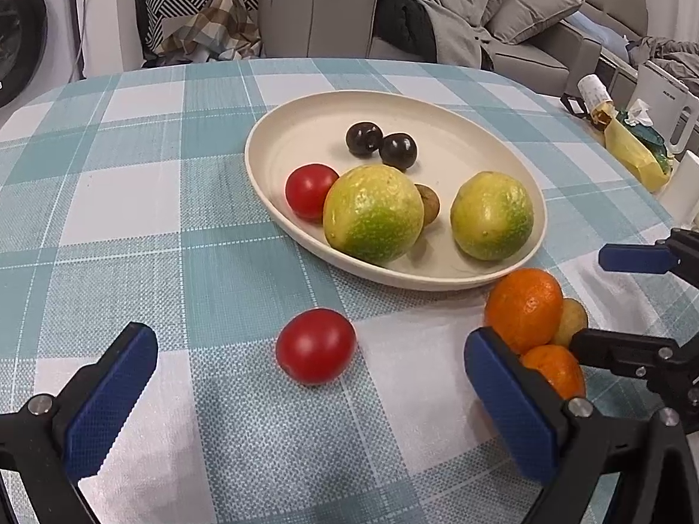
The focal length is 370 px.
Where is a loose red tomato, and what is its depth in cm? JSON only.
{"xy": [315, 344], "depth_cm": 12.8}
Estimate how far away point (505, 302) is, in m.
0.14
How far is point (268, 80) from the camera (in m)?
0.36
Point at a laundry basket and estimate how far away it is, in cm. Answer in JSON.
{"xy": [200, 17], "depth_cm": 126.0}
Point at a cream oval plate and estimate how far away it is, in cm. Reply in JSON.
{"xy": [272, 126], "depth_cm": 24.5}
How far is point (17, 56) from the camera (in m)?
0.72
